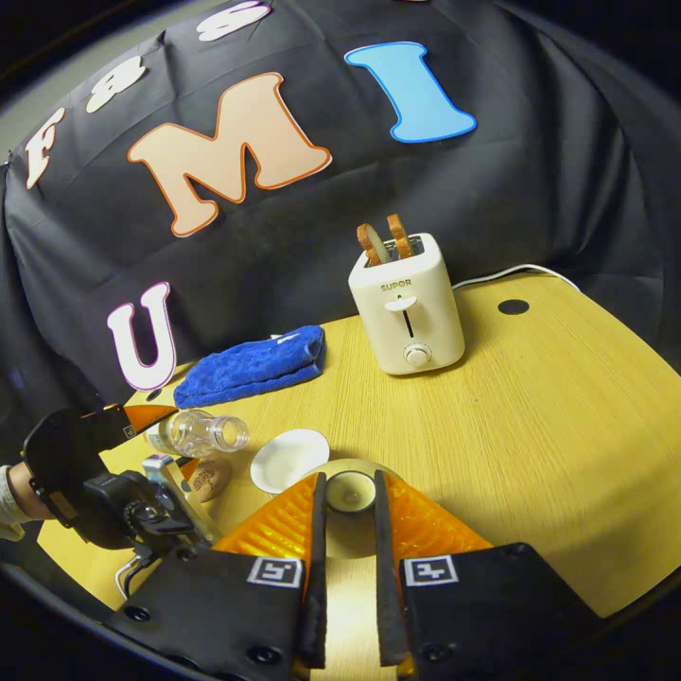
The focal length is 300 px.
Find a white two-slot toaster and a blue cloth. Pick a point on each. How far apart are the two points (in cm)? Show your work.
White two-slot toaster: pixel (401, 287), depth ≈ 34.8 cm
Blue cloth: pixel (270, 365), depth ≈ 52.5 cm
Gap across the image ≈ 23.1 cm
Depth gap = 52.5 − 34.8 = 17.7 cm
Total distance = √(gap across the image² + depth gap²) = √(23.1² + 17.7²) = 29.1 cm
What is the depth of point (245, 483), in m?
0.337
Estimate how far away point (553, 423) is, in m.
0.258
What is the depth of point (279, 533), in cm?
8.9
